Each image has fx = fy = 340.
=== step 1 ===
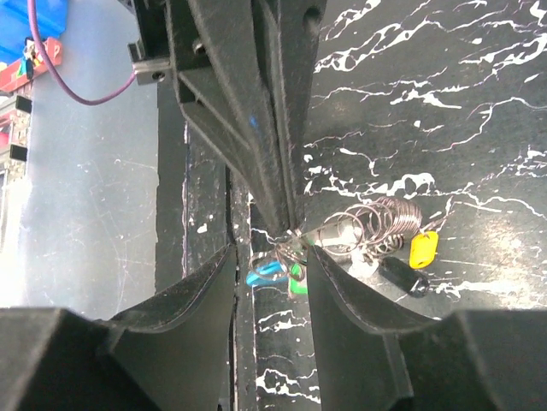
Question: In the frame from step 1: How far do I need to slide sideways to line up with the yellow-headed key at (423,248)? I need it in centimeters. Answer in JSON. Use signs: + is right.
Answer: {"right_cm": 13.2}

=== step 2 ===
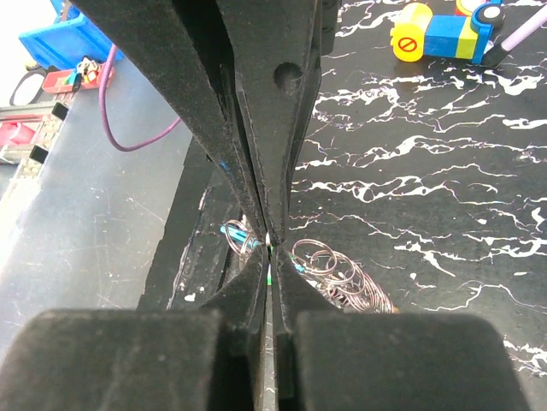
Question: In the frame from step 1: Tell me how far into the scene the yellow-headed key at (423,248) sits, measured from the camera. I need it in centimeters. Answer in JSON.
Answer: {"answer_cm": 29.2}

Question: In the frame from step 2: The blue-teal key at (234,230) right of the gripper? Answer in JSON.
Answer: {"answer": false}

